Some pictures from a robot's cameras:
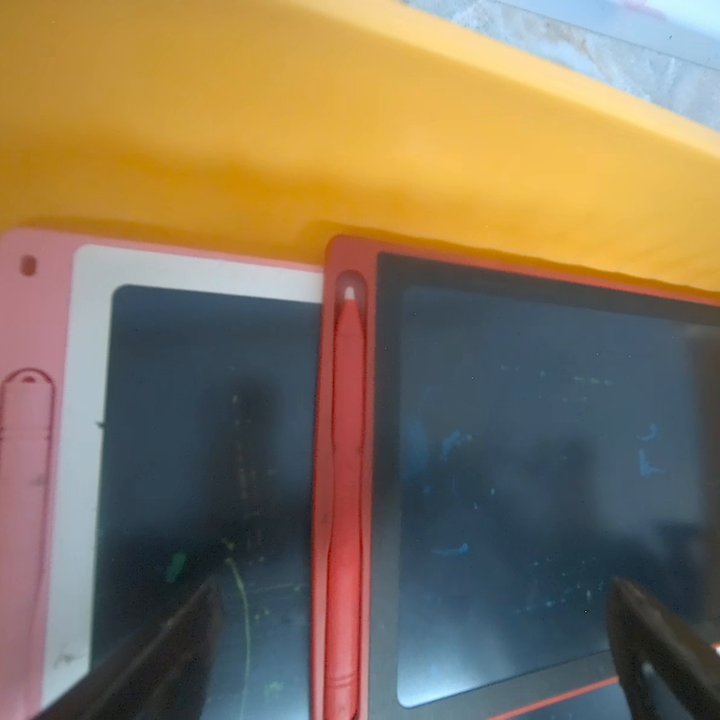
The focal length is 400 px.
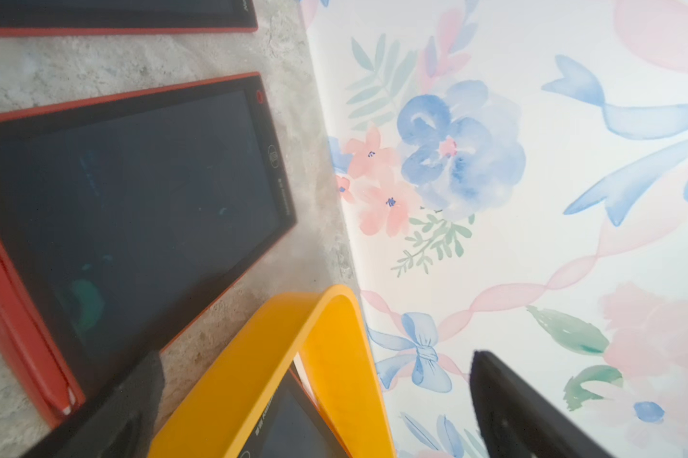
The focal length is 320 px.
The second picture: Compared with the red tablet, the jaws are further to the right in the image.
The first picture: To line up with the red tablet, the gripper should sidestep right.
